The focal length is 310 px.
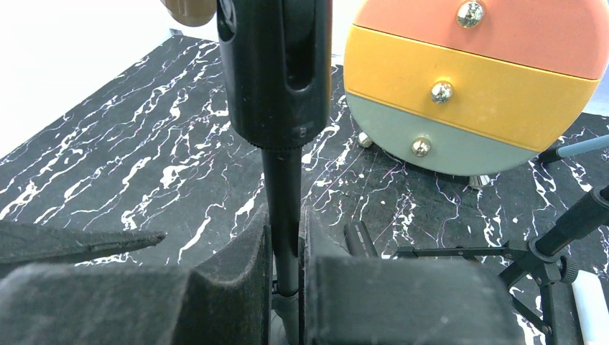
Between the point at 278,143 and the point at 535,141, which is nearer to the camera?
the point at 278,143

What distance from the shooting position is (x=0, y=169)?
1.441ft

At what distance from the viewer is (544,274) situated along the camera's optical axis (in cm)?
24.2

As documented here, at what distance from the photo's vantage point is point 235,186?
0.410 metres

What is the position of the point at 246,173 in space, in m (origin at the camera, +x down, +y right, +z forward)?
(-0.003, -0.079, 0.423)

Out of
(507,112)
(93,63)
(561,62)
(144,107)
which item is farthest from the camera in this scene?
(93,63)

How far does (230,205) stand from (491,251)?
285 millimetres

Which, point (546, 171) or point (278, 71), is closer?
point (278, 71)

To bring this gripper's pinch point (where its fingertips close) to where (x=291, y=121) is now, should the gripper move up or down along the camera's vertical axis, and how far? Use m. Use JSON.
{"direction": "up", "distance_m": 0.030}

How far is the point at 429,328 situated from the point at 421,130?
355 mm

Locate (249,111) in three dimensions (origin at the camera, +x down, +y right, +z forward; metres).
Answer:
(-0.014, -0.012, 0.068)

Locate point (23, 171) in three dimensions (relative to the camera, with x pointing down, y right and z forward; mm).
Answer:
(-6, -399, 436)

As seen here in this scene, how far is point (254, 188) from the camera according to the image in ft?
1.333

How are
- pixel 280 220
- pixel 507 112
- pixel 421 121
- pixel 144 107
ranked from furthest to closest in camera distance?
pixel 144 107, pixel 421 121, pixel 507 112, pixel 280 220

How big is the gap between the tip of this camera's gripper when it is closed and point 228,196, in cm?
26.6

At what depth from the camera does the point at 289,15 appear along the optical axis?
6.4cm

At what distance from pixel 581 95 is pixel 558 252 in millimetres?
132

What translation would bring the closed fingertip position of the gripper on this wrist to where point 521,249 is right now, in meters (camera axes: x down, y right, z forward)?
(0.042, 0.184, 0.102)

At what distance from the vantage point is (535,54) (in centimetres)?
25.4

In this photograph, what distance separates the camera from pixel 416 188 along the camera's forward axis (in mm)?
400

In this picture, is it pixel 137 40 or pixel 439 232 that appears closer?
pixel 439 232

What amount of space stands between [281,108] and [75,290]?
0.047 metres

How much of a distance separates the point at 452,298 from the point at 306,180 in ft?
1.256

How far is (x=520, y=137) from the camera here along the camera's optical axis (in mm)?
305

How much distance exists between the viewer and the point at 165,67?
608mm

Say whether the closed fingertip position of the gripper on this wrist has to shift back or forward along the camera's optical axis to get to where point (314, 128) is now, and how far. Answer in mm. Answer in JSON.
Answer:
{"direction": "back", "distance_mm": 76}

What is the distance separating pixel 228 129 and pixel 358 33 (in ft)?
0.816
